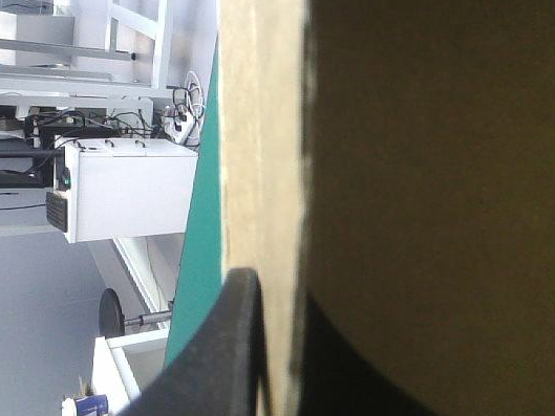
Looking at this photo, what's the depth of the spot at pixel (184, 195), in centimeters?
310.3 cm
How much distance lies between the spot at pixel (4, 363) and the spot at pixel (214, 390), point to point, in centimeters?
380.3 cm
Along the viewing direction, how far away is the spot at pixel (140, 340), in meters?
2.391 m
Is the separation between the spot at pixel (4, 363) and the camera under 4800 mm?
Yes
